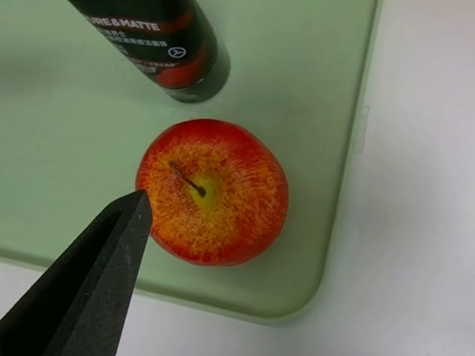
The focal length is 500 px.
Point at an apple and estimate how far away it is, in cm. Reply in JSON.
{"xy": [211, 178], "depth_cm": 24.4}
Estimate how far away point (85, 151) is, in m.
0.33
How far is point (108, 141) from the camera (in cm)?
33.1
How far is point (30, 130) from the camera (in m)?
0.34
